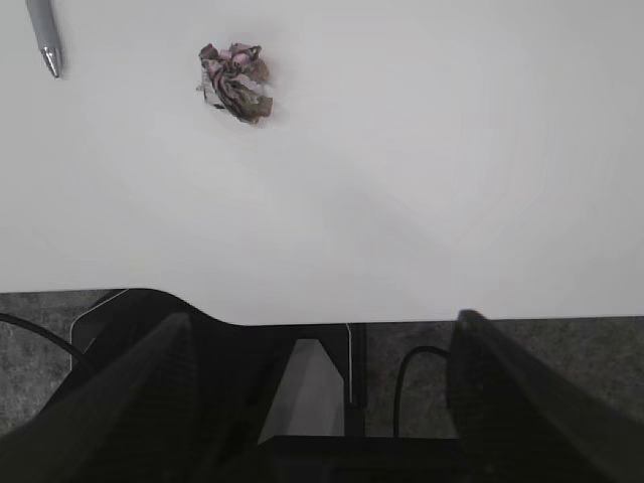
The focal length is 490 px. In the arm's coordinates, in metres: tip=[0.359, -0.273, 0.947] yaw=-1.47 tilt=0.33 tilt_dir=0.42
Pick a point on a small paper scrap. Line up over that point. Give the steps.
Small paper scrap: at (233, 72)
Going straight down, the gripper lands at: (345, 233)
Gap right in the picture: about -0.058 m
Gap up in the picture: about 0.088 m
Picture right, in the arm's axes = (cos(yaw), sin(yaw)) = (cos(-1.47), sin(-1.47)) = (0.101, -0.995)
Picture up, in the arm's axes = (-sin(yaw), cos(yaw)) = (0.995, 0.101)
Move = gap right * picture right + gap up * picture up = -0.058 * (0.101, -0.995) + 0.088 * (0.995, 0.101) = (0.082, 0.067) m
Goal = tip + move = (0.359, -0.273) + (0.082, 0.067) = (0.441, -0.206) m
Length of the move = sqrt(0.082^2 + 0.067^2) = 0.106 m
Lined up before the move (within 0.02 m)? 0.106 >= 0.02, so no
